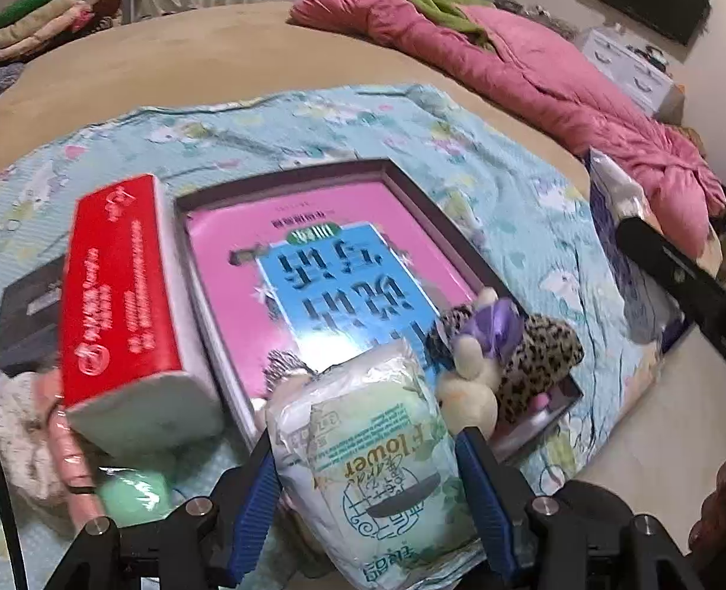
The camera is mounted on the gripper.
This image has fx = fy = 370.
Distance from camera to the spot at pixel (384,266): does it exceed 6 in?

yes

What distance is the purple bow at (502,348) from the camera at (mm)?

209

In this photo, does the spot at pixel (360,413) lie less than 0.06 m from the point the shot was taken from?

no

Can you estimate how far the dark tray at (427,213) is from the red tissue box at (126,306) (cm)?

28

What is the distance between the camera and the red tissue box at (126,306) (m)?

0.16

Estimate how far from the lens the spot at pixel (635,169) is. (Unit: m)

0.54

